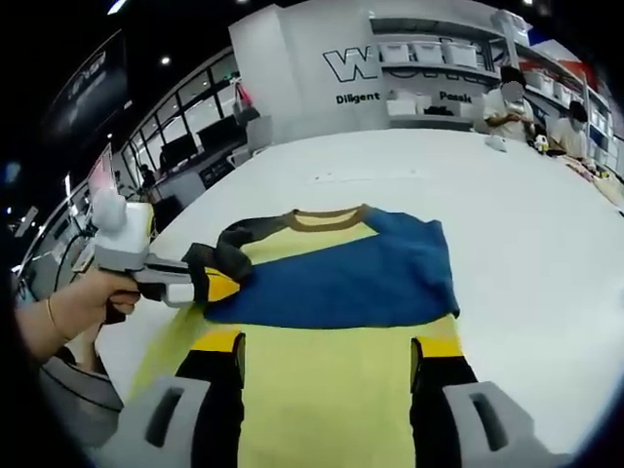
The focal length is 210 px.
1. At what distance from the camera does point (333,367) appear? I need it in cm. Answer in a sentence.
Looking through the camera, point (333,367) is about 15.4 centimetres away.
2. At what distance from the camera does point (487,334) appear? I need it in cm. Answer in a sentence.
Looking through the camera, point (487,334) is about 13.2 centimetres away.
3. At what distance from the camera does point (182,176) appear? I need it in cm. Answer in a sentence.
Looking through the camera, point (182,176) is about 175.9 centimetres away.
